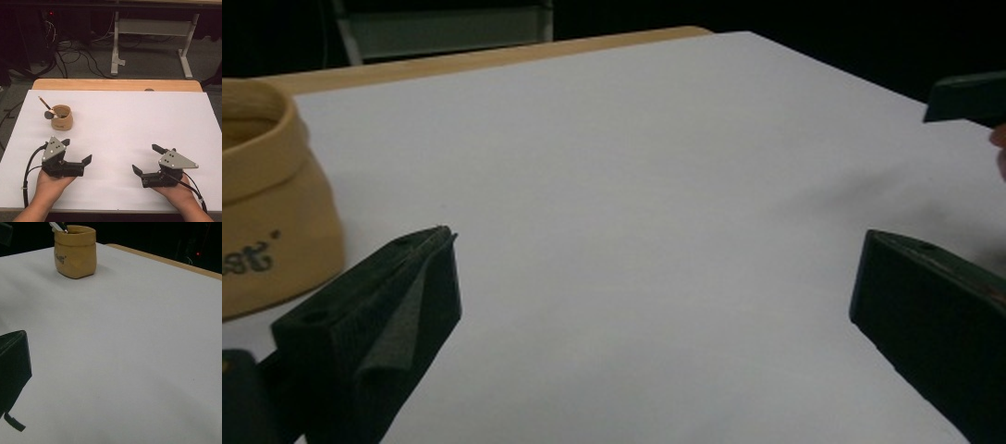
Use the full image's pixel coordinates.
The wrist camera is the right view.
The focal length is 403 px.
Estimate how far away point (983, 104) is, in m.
0.22
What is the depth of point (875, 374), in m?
0.19
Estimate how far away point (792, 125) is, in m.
0.38
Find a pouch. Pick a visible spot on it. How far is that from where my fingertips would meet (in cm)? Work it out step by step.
Where the fingertips would meet: at (648, 249), depth ≈ 11.4 cm
Pouch: at (267, 230), depth ≈ 15.6 cm
Ahead = object depth − fingertip depth = 15.6 − 11.4 = 4.2 cm
Right of the fingertips ≈ -14.6 cm
Down from the fingertips ≈ -0.4 cm
Straight-line distance = √(ahead² + right² + down²) = √(4.2² + (-14.6)² + (-0.4)²) = 15.2 cm
